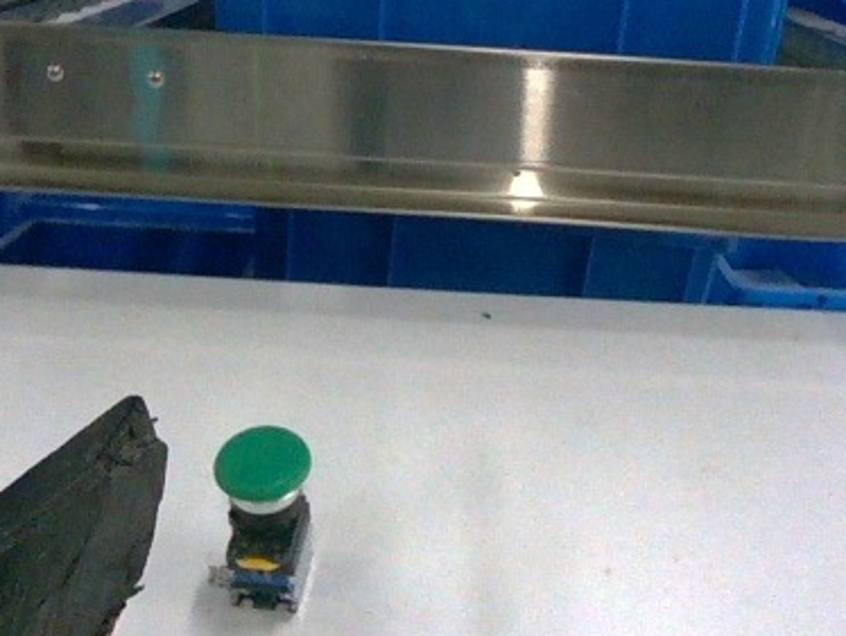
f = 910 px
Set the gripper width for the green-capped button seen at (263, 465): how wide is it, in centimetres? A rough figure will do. To fit around the green-capped button seen at (263, 465), the fingers should spread 4 cm.
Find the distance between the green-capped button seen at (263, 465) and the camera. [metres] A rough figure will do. In this image, the depth of the green-capped button seen at (263, 465) is roughly 0.36 m.
